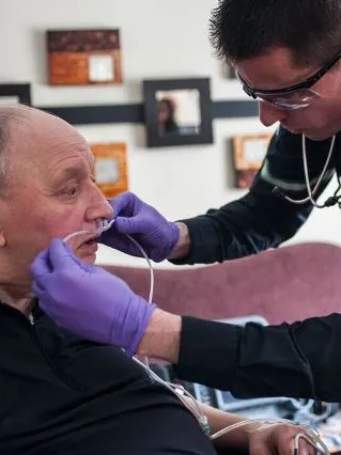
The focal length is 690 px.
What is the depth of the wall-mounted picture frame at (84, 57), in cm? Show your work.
Edge pixels: (46, 56), (120, 56)
Real span ~ 30.0 cm
Span in pixels = 120 - 46 = 74 px
Distance from the camera = focal length * real span / span in pixels = 690 * 30.0 / 74 = 279.7 cm
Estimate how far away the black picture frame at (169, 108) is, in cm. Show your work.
Edge pixels: (143, 112), (212, 112)
Real span ~ 28.8 cm
Span in pixels = 212 - 143 = 69 px
Distance from the camera = focal length * real span / span in pixels = 690 * 28.8 / 69 = 288.0 cm
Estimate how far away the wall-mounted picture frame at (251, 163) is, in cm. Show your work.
Edge pixels: (247, 133), (247, 188)
Real span ~ 24.0 cm
Span in pixels = 188 - 133 = 55 px
Distance from the camera = focal length * real span / span in pixels = 690 * 24.0 / 55 = 301.1 cm
